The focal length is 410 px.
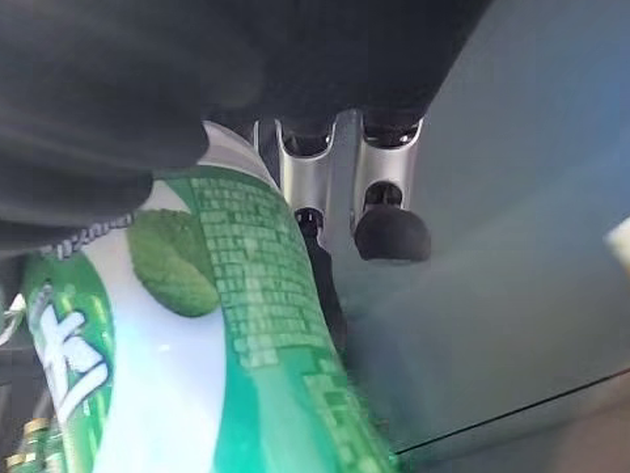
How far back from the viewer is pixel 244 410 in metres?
0.058

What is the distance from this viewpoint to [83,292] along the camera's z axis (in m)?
0.068

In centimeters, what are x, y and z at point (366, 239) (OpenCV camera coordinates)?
(1.7, 0.1, 14.3)

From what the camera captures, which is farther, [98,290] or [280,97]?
[280,97]

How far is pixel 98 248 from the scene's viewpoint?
68mm

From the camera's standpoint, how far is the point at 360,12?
0.074m

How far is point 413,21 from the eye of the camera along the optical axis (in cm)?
8.0

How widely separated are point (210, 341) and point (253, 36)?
49 millimetres

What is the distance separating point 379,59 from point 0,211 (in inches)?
2.92

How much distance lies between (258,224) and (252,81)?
0.026 meters

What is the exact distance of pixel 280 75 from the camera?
80mm

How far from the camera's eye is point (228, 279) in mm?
71

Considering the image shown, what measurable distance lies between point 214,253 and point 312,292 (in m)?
0.027

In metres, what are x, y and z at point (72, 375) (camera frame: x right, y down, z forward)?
(-0.042, 0.024, 0.066)

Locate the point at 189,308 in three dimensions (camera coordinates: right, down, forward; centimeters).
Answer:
(-2.1, 1.2, 6.6)

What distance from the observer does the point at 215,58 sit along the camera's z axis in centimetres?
6.3

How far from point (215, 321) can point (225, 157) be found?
0.035m

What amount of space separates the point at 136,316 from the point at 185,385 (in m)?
0.015

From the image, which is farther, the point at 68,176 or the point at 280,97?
the point at 280,97

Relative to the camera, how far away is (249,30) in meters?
0.065

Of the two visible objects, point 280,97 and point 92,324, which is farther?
point 280,97
